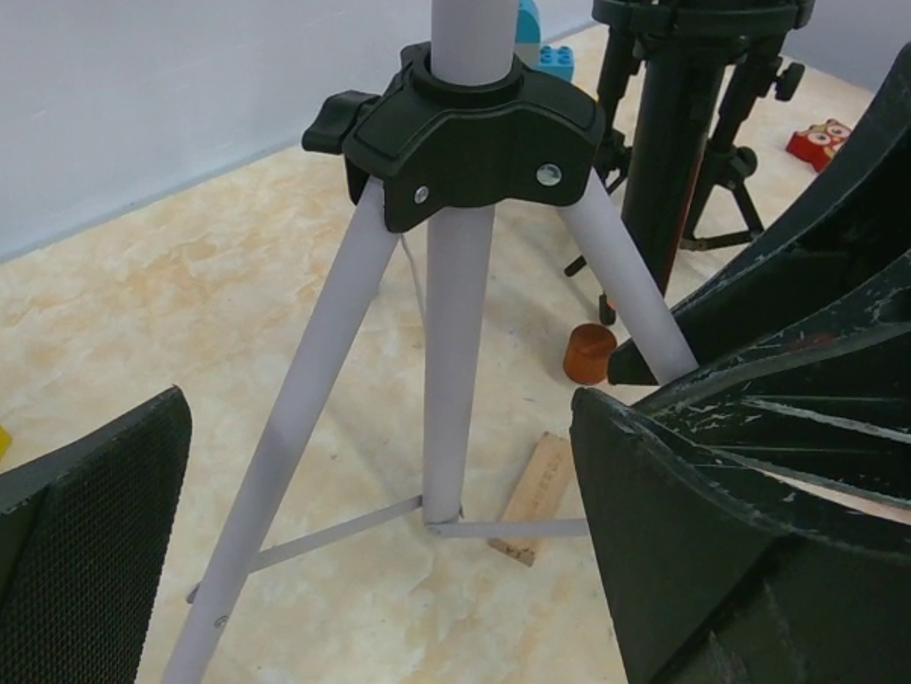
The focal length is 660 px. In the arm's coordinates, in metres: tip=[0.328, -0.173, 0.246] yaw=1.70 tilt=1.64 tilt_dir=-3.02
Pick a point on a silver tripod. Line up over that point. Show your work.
Silver tripod: pixel (456, 338)
Spot straight below the gripper: below the image
Error right in the image ~ 0.022 m
Error up in the image ~ 0.056 m
Image right, in the arm's axes = (cos(yaw), sin(yaw)) = (cos(1.70), sin(1.70)) = (-0.129, 0.992)
Image up, in the arm's axes = (-sin(yaw), cos(yaw)) = (-0.992, -0.129)
Move = error right * image right + error up * image up = 0.022 * (-0.129, 0.992) + 0.056 * (-0.992, -0.129) = (-0.058, 0.015) m
New position = tip + move = (0.328, -0.173) + (-0.058, 0.015) = (0.270, -0.158) m
Distance to move = sqrt((-0.058)**2 + 0.015**2) = 0.060 m
Already lined up (within 0.02 m)? 0.060 >= 0.02, so no
